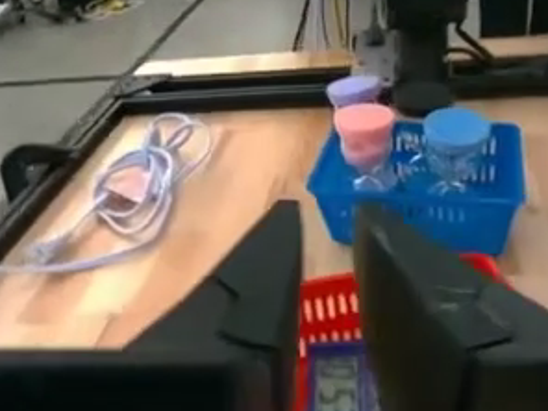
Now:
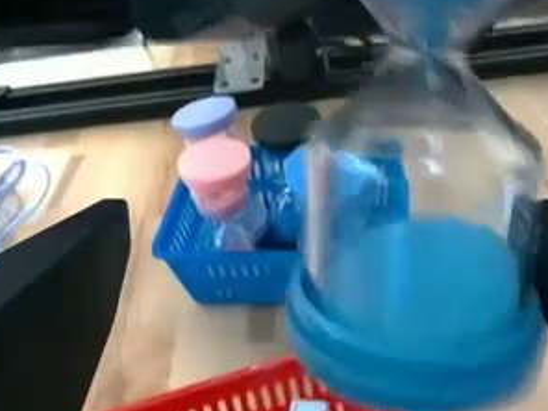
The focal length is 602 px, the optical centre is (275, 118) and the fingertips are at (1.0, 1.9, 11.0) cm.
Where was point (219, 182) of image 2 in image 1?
[364, 134]
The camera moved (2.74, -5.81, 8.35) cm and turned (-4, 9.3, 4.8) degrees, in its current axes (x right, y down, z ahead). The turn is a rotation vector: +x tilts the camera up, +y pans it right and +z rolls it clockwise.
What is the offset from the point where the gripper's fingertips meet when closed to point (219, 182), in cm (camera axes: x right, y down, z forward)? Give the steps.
Same point in image 1: (364, 134)
Lens distortion: small
With the camera's turn undone = (364, 134) rotated by (4, -9.3, -4.8) degrees = (265, 89)
Parallax in y = 89 - 182 = -93 px
Pixels from centre = 89 - 118 = -29 px
Depth = (focal length * move down - pixels from centre * move ahead) / parallax = (602 * (-5.81) - (-29) * 8.35) / (-93) = (-3497.62 - (-242.15)) / (-93) = -3255.47 / (-93) = 35.0 cm
Right of the camera = (x - centre x) * depth / focal length = (219 - 275) * 35.0 / 602 = -3.3 cm
Down from the camera = (y - centre y) * depth / focal length = (182 - 118) * 35.0 / 602 = 3.7 cm
From the fingertips = (right, down, depth) - fingertips = (-3.3, 3.7, 35.0) - (1.0, 1.9, 11.0) = (-4.3, 1.8, 24.0) cm
Between the fingers? no
